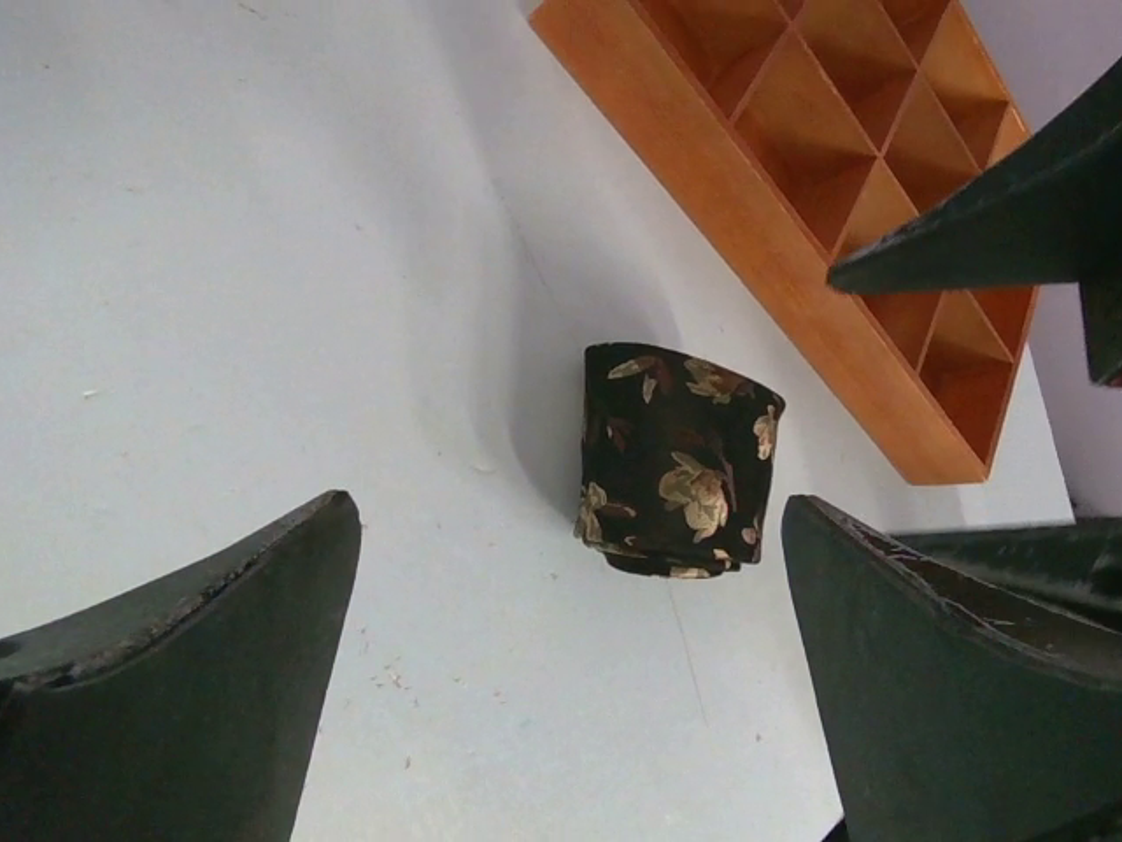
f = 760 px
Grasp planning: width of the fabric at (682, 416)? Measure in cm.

7.8 centimetres

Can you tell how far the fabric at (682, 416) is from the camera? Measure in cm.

27.1 centimetres

